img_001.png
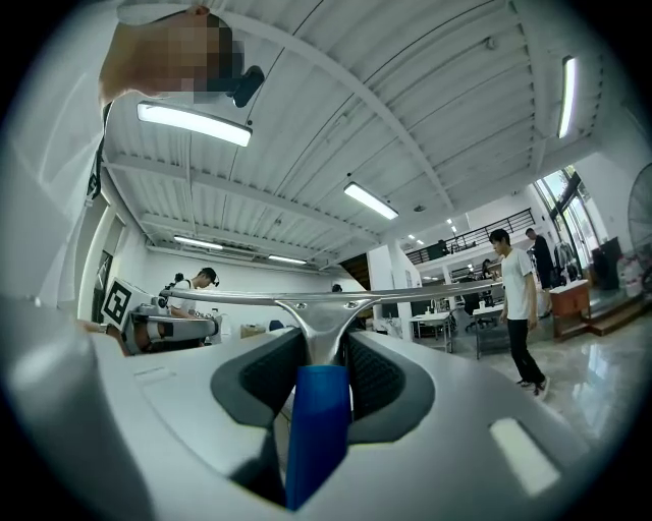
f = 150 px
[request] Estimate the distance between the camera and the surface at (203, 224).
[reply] 2.90 metres
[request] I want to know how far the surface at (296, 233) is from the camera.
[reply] 3.64 metres
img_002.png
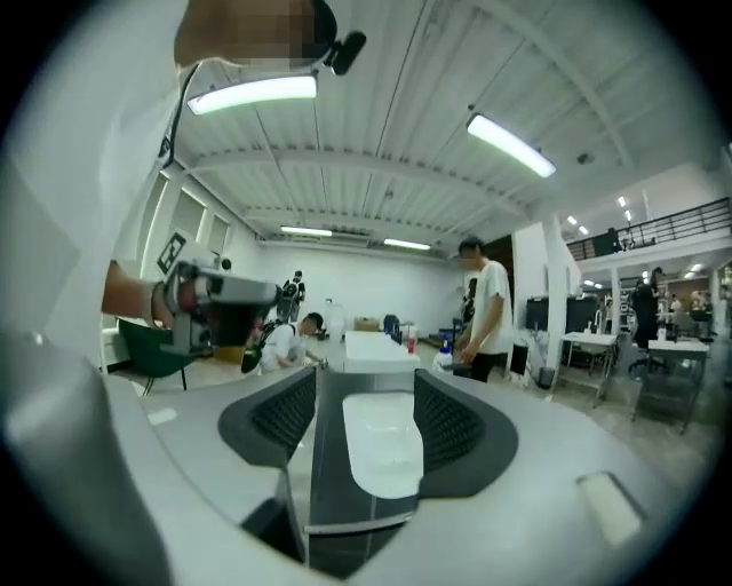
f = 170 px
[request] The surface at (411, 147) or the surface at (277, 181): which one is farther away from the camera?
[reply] the surface at (277, 181)
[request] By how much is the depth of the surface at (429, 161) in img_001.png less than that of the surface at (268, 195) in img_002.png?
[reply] 1.00 metres
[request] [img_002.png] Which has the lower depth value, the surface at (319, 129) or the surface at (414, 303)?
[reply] the surface at (319, 129)
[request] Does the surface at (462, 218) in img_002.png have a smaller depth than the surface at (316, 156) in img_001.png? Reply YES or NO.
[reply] NO
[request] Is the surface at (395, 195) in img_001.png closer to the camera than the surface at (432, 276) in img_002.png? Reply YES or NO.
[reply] YES
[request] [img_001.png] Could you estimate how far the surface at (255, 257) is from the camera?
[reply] 4.56 metres
